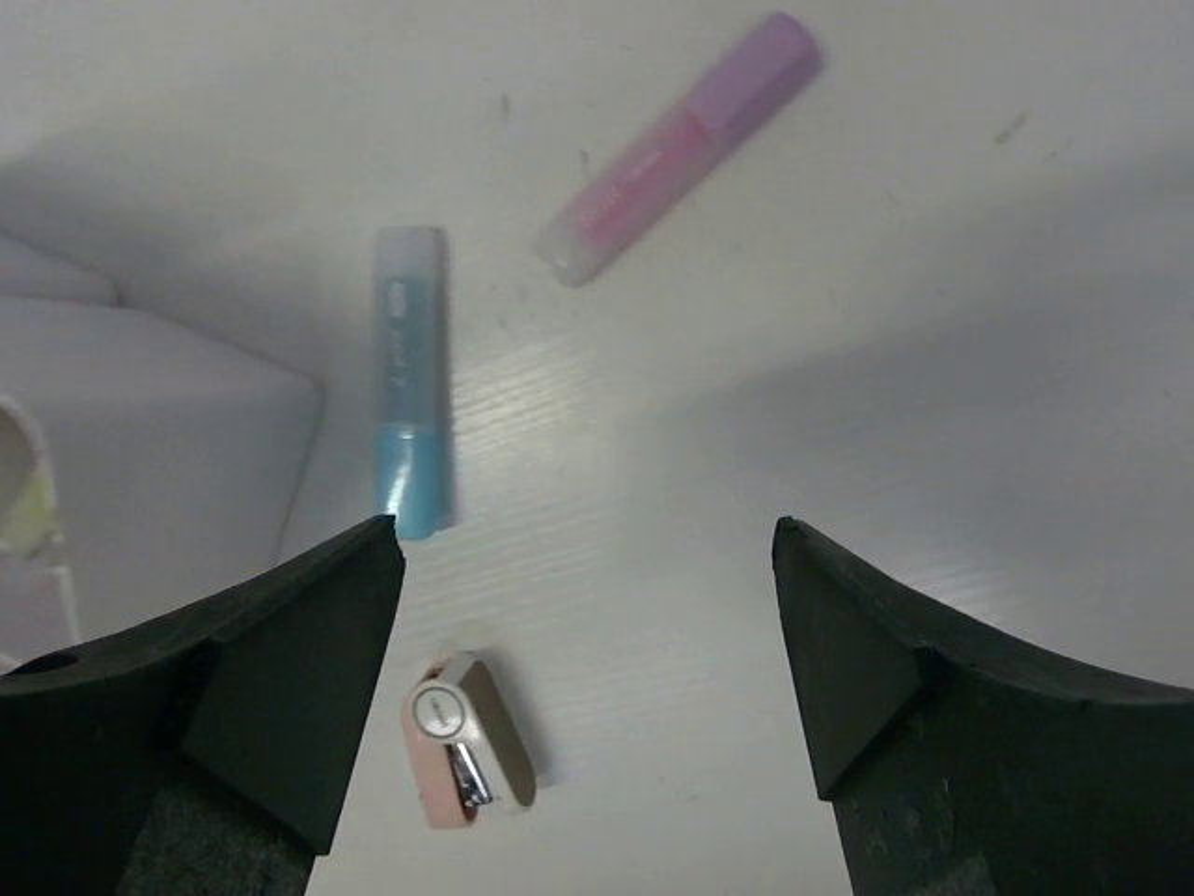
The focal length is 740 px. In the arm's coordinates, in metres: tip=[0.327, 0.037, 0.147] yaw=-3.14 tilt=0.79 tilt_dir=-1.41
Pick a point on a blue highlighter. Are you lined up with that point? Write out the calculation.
Blue highlighter: pixel (407, 271)
Where the gripper would land if lowered vertically: (655, 461)
Error right in the image ≈ -0.091 m
Error up in the image ≈ 0.071 m
Image right, in the arm's axes = (cos(yaw), sin(yaw)) = (cos(-3.14), sin(-3.14)) = (-1.000, -0.002)
Image up, in the arm's axes = (-sin(yaw), cos(yaw)) = (0.002, -1.000)
Move = error right × image right + error up × image up = -0.091 × (-1.000, -0.002) + 0.071 × (0.002, -1.000) = (0.091, -0.071) m
New position = tip + move = (0.327, 0.037) + (0.091, -0.071) = (0.418, -0.034) m
Length of the move = √(0.091² + (-0.071)²) = 0.115 m
Lined up (within 0.02 m)? 0.115 ≥ 0.02, so no
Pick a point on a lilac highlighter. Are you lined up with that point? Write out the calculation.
Lilac highlighter: pixel (773, 64)
Where the gripper would land if lowered vertically: (655, 461)
Error right in the image ≈ 0.041 m
Error up in the image ≈ 0.140 m
Image right, in the arm's axes = (cos(yaw), sin(yaw)) = (cos(-3.14), sin(-3.14)) = (-1.000, -0.002)
Image up, in the arm's axes = (-sin(yaw), cos(yaw)) = (0.002, -1.000)
Move = error right × image right + error up × image up = 0.041 × (-1.000, -0.002) + 0.140 × (0.002, -1.000) = (-0.041, -0.140) m
New position = tip + move = (0.327, 0.037) + (-0.041, -0.140) = (0.286, -0.103) m
Length of the move = √((-0.041)² + (-0.140)²) = 0.146 m
Lined up (within 0.02 m)? 0.146 ≥ 0.02, so no
